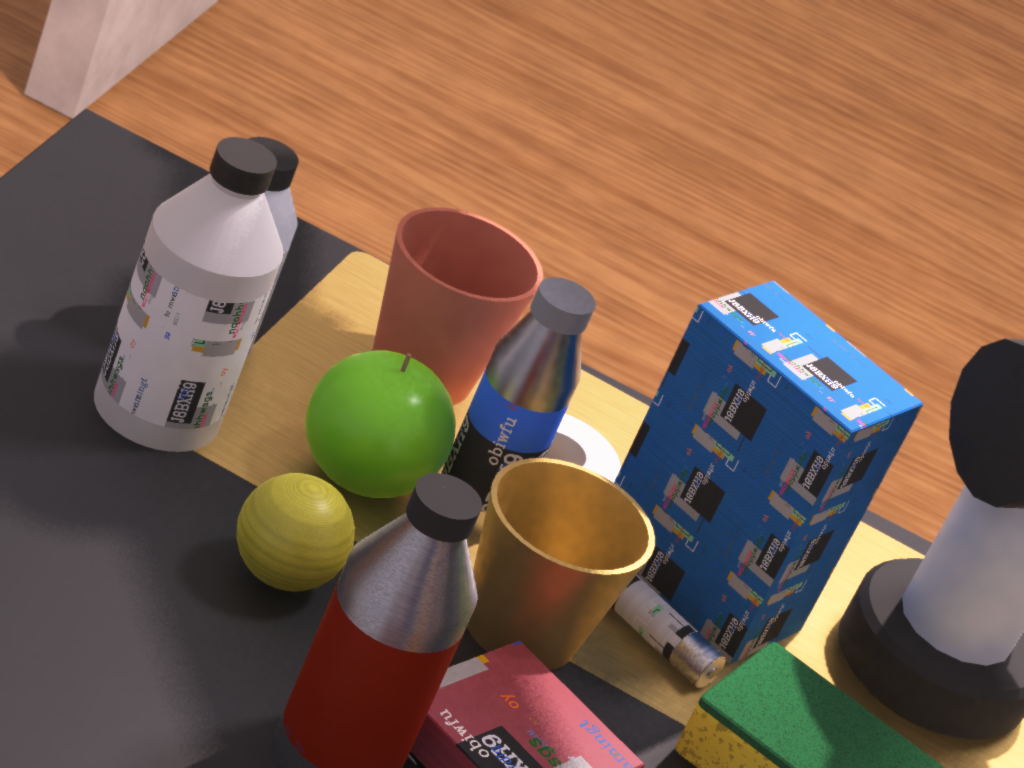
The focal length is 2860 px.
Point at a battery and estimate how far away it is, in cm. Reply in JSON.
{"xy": [669, 633], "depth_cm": 143.3}
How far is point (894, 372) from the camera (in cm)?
304.8
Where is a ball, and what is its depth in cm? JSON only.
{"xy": [295, 532], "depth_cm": 134.7}
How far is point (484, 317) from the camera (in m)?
1.507
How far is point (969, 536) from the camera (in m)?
1.442
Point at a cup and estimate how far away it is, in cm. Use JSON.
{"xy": [444, 311], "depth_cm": 150.4}
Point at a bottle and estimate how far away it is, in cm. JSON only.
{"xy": [386, 636], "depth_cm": 122.4}
